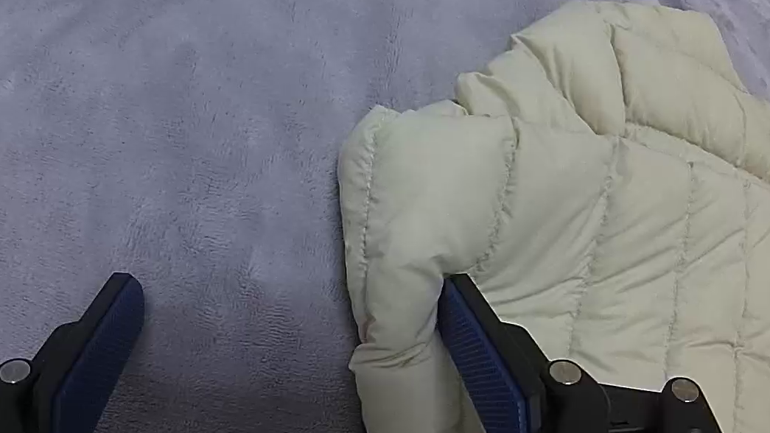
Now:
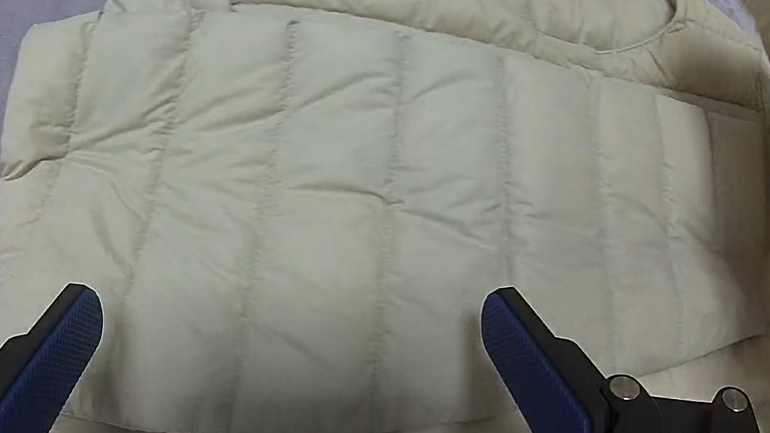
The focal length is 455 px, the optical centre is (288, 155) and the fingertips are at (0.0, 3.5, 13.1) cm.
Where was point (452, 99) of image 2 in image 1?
out of view
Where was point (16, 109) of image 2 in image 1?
[417, 248]
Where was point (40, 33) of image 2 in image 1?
[417, 133]
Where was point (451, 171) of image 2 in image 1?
out of view
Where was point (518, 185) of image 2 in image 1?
out of view
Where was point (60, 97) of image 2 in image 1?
[482, 238]
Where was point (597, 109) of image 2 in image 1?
out of view
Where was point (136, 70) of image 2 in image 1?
[566, 209]
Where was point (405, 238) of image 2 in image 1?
[745, 377]
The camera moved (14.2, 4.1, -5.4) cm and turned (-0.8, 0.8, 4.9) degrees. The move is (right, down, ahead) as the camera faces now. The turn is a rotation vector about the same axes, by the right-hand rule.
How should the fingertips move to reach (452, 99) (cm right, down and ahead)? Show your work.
Match in image 1: out of view, so can't triangulate
Depth ≈ 16.0 cm
Right of the camera ≈ 6.1 cm
Down from the camera ≈ -2.1 cm
Offset = (right, down, depth) − fingertips = (6.1, -2.1, 16.0) − (0.0, 3.5, 13.1) = (6.1, -5.6, 2.9) cm
Between the fingers? no
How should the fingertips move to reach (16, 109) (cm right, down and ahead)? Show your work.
Match in image 1: (417, 248)
Lens distortion: too large to triangulate
Depth ≈ 16.0 cm
Right of the camera ≈ -11.0 cm
Down from the camera ≈ -1.9 cm
Offset = (right, down, depth) − fingertips = (-11.0, -1.9, 16.0) − (0.0, 3.5, 13.1) = (-11.0, -5.4, 2.9) cm
Between the fingers? no
